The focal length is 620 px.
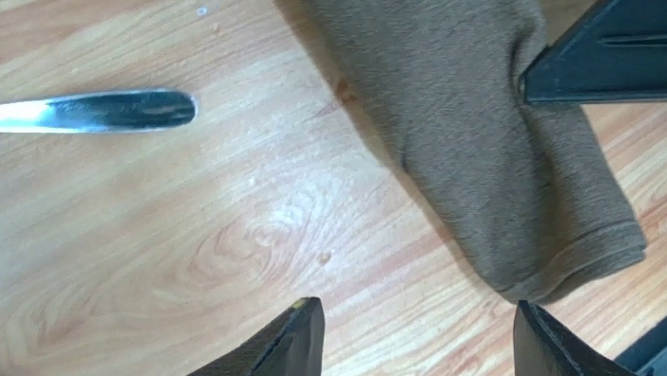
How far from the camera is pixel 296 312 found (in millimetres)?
135

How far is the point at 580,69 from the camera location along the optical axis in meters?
0.236

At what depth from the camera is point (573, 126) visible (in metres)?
0.275

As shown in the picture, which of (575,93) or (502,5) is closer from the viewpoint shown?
(575,93)

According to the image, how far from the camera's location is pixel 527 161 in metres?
0.280

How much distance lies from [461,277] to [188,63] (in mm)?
152

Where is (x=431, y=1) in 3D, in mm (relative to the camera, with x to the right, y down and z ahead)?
(40, -74, 250)

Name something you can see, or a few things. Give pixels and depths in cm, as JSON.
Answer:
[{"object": "napkin", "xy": [447, 78], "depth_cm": 25.9}]

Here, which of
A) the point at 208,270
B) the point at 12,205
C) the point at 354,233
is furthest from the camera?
the point at 354,233

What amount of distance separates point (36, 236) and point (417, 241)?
0.149m

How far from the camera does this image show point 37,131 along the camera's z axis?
21.8 centimetres

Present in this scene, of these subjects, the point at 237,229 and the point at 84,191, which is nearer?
the point at 84,191

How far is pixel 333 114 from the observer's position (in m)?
0.257

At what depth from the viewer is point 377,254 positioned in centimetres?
27.0

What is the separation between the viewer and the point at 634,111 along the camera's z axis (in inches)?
12.48

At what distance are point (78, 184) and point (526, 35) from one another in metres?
0.190

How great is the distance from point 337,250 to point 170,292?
68 mm

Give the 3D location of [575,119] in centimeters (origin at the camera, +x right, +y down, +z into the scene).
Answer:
(11.2, -3.2, 27.5)
